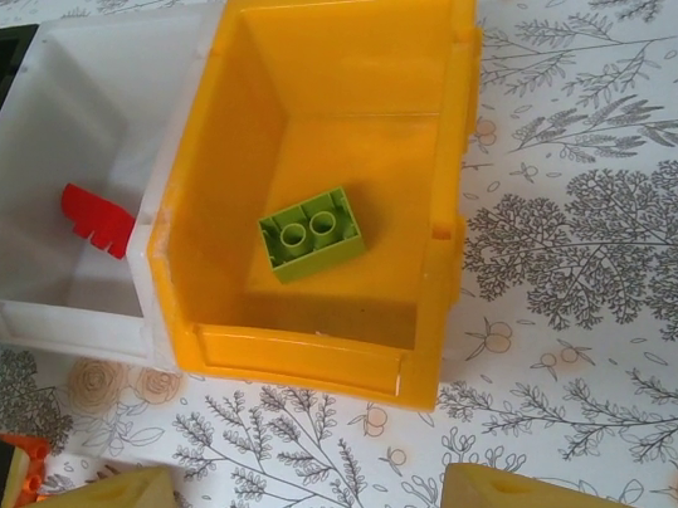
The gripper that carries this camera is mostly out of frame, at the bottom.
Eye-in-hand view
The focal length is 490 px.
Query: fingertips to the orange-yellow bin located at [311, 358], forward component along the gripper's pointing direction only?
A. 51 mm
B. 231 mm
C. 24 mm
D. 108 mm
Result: D.
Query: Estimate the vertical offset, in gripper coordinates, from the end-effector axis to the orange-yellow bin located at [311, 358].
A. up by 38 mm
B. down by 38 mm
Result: B.
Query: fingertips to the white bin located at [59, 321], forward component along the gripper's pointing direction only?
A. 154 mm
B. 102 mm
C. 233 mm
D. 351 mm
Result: A.
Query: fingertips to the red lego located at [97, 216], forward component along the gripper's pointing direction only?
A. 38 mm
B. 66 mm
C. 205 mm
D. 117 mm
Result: C.
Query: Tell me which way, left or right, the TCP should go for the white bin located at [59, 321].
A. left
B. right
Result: A.
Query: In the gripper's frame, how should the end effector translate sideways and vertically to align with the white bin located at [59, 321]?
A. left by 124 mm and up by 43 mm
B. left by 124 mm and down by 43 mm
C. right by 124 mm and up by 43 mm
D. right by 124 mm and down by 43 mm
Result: B.
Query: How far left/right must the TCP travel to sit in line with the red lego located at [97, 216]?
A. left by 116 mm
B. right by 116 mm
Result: A.
